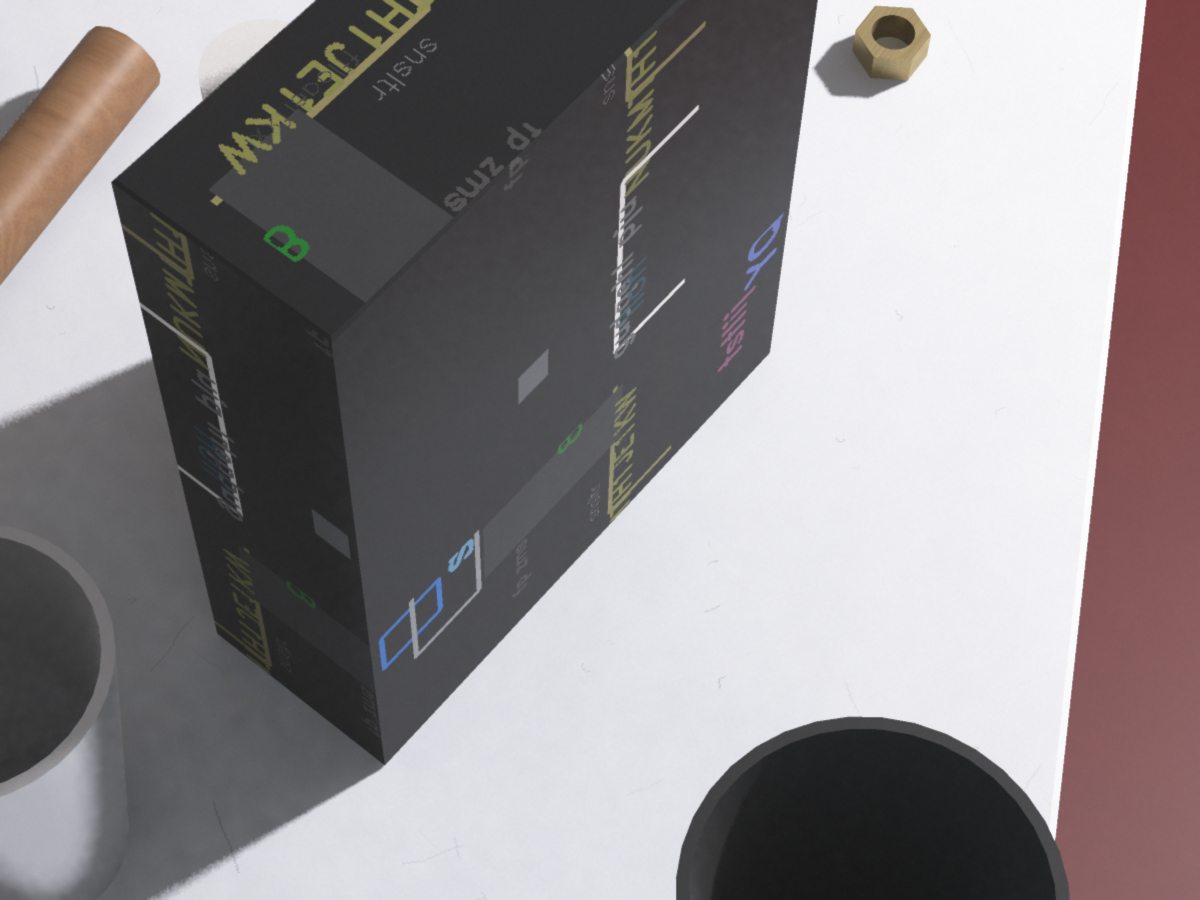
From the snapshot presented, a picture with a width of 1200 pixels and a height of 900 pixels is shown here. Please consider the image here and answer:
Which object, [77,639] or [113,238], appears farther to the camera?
[113,238]

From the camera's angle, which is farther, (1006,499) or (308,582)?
(1006,499)

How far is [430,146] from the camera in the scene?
21.17 inches

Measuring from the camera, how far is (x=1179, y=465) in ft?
5.800

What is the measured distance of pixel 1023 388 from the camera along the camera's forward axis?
2.459 ft

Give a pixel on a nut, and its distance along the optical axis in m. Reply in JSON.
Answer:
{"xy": [897, 28], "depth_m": 0.806}

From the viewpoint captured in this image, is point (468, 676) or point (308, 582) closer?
point (308, 582)

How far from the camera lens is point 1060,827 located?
1641 millimetres

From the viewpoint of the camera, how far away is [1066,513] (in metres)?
0.730

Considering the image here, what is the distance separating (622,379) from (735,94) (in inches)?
3.34

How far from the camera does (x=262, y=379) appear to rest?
1.817ft

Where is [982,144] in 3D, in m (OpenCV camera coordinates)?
(0.111, -0.089, 0.791)

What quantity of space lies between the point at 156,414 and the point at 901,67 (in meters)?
0.239

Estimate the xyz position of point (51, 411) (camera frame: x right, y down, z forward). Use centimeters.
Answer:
(-14.9, -1.0, 74.0)

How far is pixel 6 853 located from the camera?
0.609 meters

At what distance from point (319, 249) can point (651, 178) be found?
4.04 inches

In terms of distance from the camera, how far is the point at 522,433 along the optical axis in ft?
2.065

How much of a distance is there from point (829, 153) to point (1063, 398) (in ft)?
0.335
